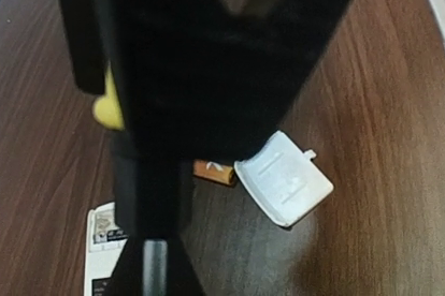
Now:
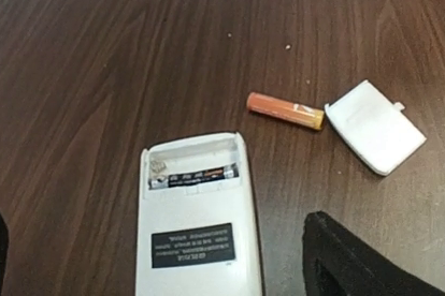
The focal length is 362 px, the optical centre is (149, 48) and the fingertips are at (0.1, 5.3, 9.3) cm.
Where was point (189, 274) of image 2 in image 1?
out of view
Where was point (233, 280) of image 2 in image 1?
out of view
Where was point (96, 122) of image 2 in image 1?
[66, 184]
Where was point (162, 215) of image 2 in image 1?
[101, 264]
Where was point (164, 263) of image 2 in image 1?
out of view
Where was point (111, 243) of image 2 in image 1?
[76, 285]
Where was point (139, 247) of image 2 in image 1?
[85, 289]
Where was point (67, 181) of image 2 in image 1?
[47, 236]
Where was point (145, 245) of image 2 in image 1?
[88, 288]
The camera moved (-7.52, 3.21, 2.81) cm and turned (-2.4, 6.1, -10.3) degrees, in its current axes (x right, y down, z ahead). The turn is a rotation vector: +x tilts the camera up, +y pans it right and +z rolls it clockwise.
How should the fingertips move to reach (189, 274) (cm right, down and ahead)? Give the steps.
Match in image 1: out of view, so can't triangulate
Estimated depth: about 13.0 cm
Right of the camera: about 1.6 cm
Down from the camera: about 9.4 cm
Offset = (right, down, depth) - fingertips = (1.6, 9.4, 13.0) - (0.1, 5.3, 9.3) = (1.5, 4.1, 3.7) cm
Between the fingers? no
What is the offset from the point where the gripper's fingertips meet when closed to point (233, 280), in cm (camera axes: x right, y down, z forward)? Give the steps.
Match in image 1: out of view, so can't triangulate
Estimated depth: about 12.2 cm
Right of the camera: about 3.4 cm
Down from the camera: about 9.3 cm
Offset = (right, down, depth) - fingertips = (3.4, 9.3, 12.2) - (0.1, 5.3, 9.3) = (3.3, 4.0, 2.9) cm
Between the fingers? no
